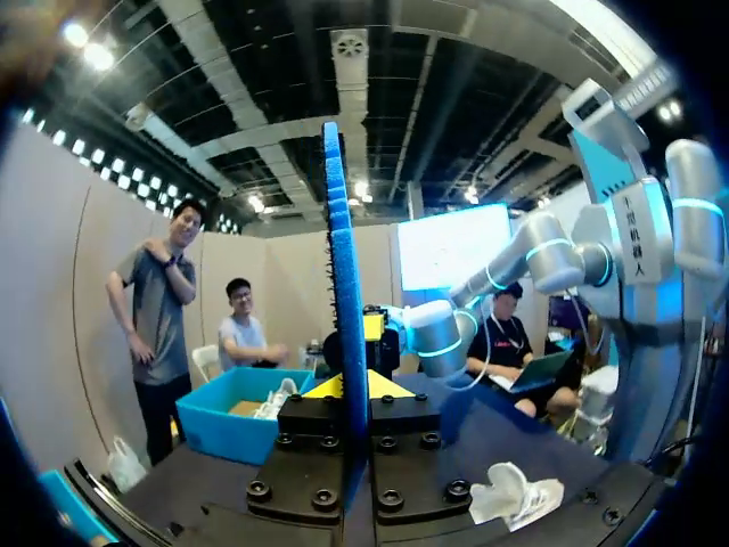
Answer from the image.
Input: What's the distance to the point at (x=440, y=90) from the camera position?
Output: 121.3 inches.
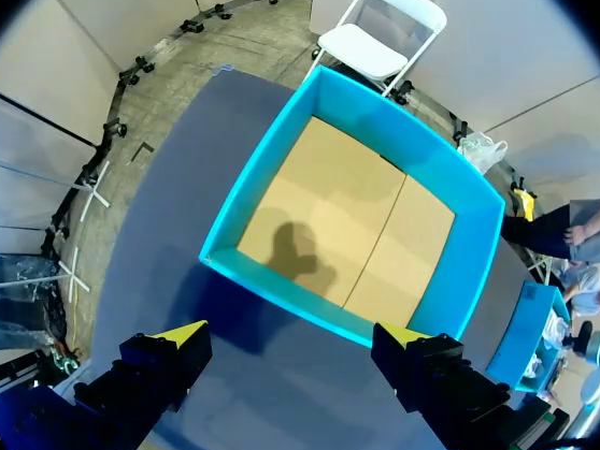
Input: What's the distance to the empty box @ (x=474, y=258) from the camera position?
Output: 11.6 inches.
